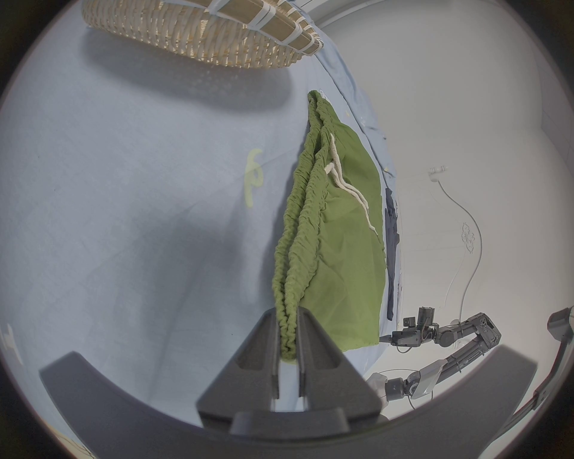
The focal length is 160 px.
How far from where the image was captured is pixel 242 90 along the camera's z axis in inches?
4.74

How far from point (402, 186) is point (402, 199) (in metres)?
0.162

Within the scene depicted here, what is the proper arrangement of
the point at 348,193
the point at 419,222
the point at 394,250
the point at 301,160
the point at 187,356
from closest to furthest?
the point at 187,356 → the point at 301,160 → the point at 348,193 → the point at 394,250 → the point at 419,222

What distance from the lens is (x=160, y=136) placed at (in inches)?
2.76

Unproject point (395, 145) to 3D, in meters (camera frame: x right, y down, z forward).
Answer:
(1.306, -1.020, 1.478)

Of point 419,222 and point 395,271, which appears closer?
point 395,271

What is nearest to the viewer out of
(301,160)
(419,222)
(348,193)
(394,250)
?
(301,160)

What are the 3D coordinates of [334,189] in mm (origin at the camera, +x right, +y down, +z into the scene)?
(54, -46, 168)

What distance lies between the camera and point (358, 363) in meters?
0.270

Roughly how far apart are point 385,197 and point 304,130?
725 mm

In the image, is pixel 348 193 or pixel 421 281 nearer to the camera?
pixel 348 193

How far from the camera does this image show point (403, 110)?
1079mm

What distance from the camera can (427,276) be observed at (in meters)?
0.798

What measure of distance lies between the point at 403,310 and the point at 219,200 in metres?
1.223

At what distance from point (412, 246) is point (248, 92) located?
1309 mm

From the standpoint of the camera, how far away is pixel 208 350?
0.253ft

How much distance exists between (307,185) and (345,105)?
1.817ft

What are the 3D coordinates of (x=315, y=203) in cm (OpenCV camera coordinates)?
(2.4, -2.2, 12.9)

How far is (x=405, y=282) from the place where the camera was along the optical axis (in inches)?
34.85

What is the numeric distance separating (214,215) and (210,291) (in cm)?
4.9

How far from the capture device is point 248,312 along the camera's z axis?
105mm

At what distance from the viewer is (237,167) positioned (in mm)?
113
